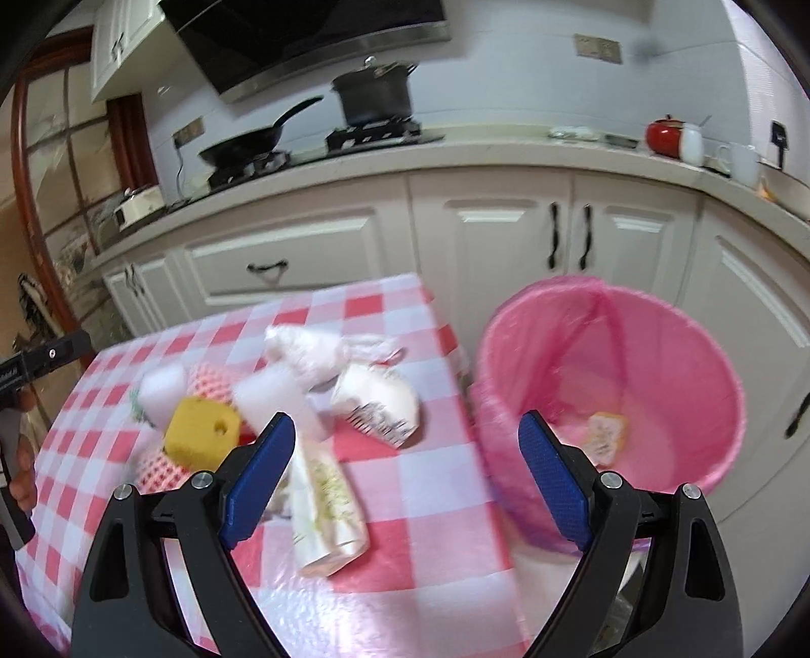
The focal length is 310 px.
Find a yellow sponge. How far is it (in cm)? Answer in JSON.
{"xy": [203, 433], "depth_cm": 18.0}
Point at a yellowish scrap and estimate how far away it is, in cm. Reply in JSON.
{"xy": [604, 435], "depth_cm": 31.3}
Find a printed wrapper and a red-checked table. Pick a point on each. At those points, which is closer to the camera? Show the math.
Printed wrapper: pixel (380, 400), depth ≈ 24.2 cm
Red-checked table: pixel (405, 506), depth ≈ 20.6 cm
Depths: 20.6 < 24.2
Closer: red-checked table
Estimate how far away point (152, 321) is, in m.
0.991
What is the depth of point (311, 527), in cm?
15.2
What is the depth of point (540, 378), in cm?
34.2
